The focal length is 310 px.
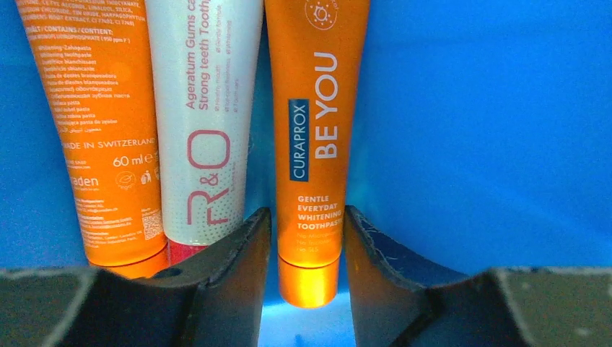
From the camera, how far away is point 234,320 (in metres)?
0.074

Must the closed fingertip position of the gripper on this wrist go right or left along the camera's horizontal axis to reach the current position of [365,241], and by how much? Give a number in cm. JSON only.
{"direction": "right", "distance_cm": 2.0}

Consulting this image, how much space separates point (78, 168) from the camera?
10.6 centimetres

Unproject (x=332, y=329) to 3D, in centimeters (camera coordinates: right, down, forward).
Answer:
(1.3, 8.1, 16.1)

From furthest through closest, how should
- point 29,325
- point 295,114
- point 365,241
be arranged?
1. point 295,114
2. point 365,241
3. point 29,325

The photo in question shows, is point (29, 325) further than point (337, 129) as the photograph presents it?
No

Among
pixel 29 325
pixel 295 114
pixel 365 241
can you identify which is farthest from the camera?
pixel 295 114

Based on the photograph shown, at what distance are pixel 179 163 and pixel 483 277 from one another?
10.5 centimetres

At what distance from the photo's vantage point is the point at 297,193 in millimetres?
127

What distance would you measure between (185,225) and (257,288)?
3.8cm

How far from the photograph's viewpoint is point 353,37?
0.114m

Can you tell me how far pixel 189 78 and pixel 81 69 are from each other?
3.4 cm

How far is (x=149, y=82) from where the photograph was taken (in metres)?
0.113

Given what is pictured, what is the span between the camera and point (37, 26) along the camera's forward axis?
97 millimetres

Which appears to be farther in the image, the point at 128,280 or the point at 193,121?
the point at 193,121

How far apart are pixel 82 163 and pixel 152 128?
2.6 centimetres

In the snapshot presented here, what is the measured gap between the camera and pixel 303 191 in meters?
0.126

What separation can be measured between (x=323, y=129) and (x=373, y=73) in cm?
3.7

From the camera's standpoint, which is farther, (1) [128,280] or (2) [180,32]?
(2) [180,32]

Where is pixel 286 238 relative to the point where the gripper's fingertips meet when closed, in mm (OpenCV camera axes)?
(-8, 9, -15)

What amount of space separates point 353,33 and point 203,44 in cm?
5.3

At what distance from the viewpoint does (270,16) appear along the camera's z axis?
11.0 centimetres

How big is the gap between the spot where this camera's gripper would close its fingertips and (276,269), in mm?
37

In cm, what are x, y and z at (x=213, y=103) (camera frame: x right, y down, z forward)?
(-3.4, -2.5, 11.0)

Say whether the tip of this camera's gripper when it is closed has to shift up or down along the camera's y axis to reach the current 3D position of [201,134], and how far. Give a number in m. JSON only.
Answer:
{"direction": "up", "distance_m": 0.033}

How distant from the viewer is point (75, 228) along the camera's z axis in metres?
0.120

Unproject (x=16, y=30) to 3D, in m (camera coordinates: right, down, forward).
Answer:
(-0.094, -0.046, 0.100)
